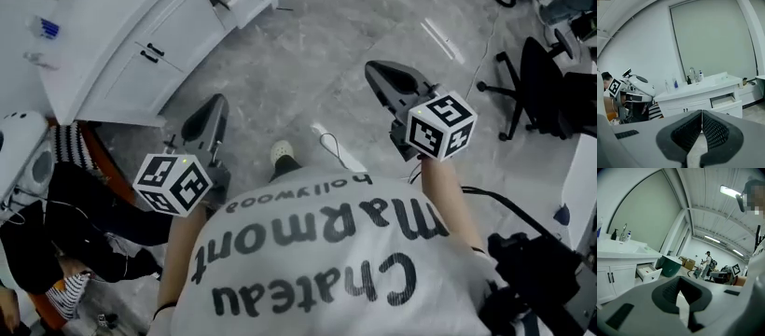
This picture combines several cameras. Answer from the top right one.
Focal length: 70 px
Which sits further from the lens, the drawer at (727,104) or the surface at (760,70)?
That's the surface at (760,70).
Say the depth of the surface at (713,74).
It's roughly 125.3 cm from the lens.
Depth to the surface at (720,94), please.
Estimated at 68.2 cm.
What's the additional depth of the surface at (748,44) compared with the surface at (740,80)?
The surface at (748,44) sits 31.6 cm further back.
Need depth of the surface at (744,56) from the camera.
Somewhere near 95.6 cm.
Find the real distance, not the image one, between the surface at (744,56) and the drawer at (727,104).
roughly 116.3 cm
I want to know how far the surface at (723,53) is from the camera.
The surface at (723,53) sits about 109.3 cm away.
